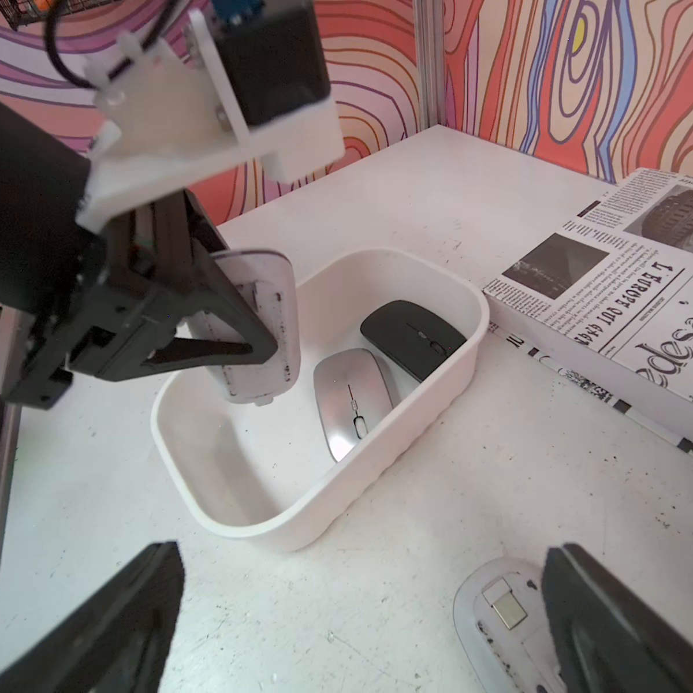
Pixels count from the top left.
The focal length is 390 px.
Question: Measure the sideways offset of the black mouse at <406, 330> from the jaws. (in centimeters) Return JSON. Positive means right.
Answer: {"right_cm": 2.9}

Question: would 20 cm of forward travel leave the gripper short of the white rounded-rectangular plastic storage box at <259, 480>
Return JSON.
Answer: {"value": false}

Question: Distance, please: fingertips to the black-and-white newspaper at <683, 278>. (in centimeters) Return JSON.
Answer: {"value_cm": 34.1}

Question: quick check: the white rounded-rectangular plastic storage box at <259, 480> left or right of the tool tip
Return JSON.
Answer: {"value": "left"}

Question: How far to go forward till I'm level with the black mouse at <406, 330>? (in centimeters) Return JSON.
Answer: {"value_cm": 25.3}

